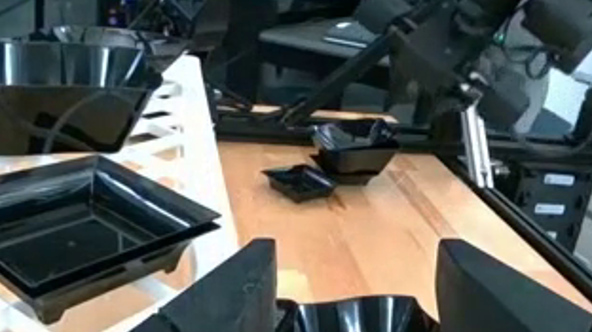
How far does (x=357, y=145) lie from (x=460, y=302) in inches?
22.57

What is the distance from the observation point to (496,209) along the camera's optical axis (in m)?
0.69

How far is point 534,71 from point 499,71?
3.1 cm

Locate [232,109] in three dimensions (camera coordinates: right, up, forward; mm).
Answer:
(-84, 75, 815)

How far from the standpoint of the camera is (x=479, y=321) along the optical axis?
0.09 meters

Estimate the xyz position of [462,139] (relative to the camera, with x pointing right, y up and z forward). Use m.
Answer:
(0.219, 0.035, 0.806)

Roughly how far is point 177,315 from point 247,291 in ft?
0.04

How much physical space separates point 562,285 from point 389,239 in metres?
0.15

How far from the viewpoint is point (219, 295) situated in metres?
0.08

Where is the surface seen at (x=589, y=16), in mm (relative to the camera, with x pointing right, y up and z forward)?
(240, 122, 495)

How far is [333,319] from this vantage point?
1.142 feet

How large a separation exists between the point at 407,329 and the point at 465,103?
294mm

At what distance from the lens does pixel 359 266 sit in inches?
20.12

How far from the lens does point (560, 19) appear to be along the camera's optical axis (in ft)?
1.65

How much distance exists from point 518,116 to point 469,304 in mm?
514

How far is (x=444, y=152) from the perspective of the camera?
82.4 cm

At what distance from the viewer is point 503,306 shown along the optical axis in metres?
0.08

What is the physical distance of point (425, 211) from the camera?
646mm
